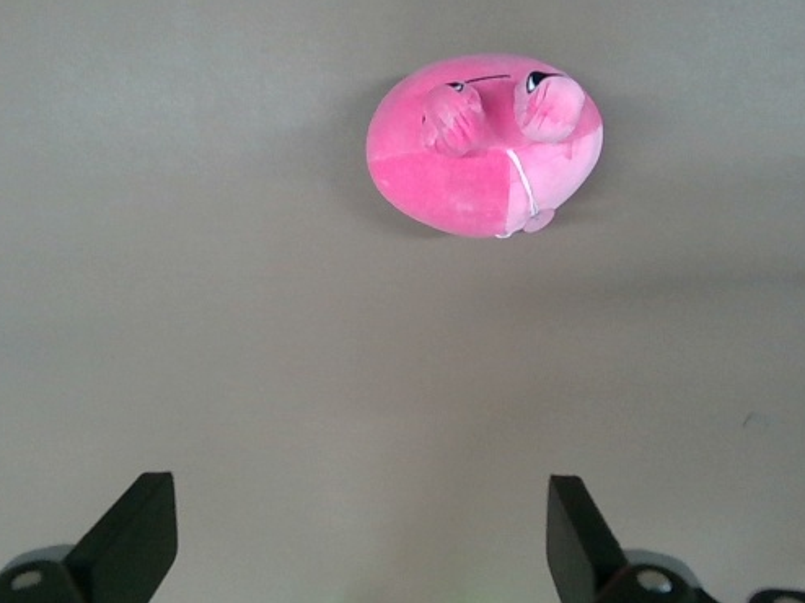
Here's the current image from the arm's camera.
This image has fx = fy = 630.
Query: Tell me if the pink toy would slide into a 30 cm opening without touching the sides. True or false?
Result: true
